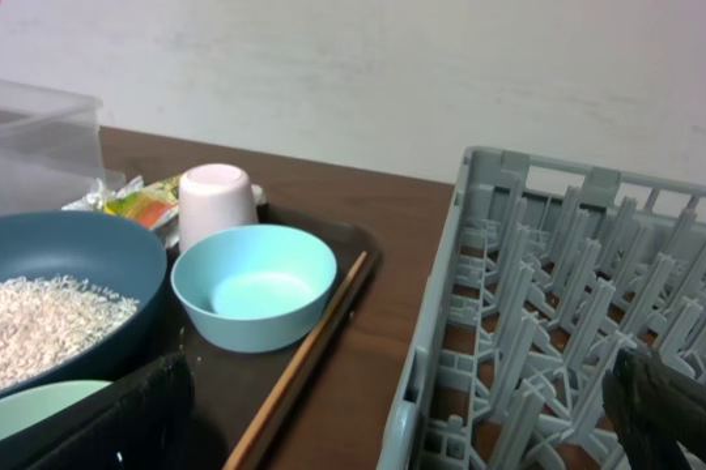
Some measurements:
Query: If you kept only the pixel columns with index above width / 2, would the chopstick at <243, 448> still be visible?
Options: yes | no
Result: no
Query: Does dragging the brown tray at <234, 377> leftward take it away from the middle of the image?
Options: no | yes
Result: yes
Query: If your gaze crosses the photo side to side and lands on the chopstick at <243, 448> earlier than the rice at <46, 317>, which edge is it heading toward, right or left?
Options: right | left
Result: left
